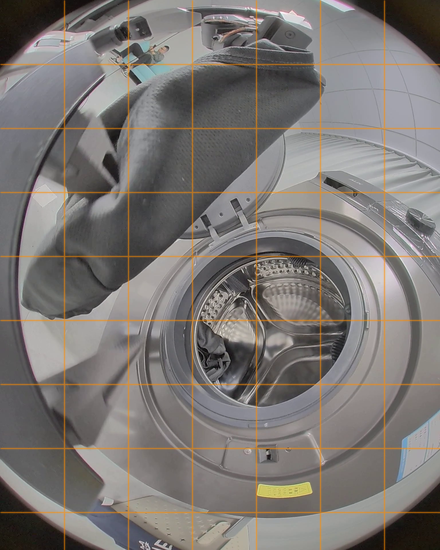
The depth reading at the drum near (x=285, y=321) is 0.434 metres.
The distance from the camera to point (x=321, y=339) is 0.351 metres.
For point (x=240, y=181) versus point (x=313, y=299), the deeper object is point (x=313, y=299).
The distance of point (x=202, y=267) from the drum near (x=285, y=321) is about 0.311 metres.
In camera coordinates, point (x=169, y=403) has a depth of 0.170 metres.
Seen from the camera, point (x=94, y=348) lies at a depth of 0.333 metres.
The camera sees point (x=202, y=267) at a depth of 0.328 metres.
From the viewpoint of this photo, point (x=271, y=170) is 0.265 metres away.
